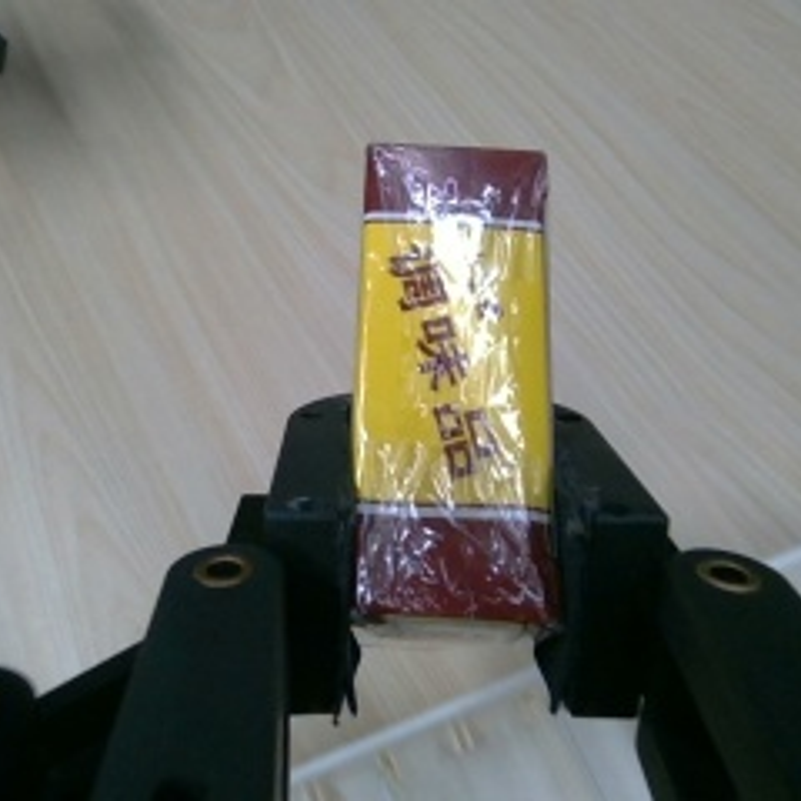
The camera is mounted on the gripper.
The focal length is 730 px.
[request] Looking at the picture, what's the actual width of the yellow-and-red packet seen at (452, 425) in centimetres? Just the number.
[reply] 2.3
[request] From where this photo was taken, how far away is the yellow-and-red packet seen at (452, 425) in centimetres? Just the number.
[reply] 8.7
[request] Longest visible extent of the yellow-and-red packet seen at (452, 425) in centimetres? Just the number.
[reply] 6.1
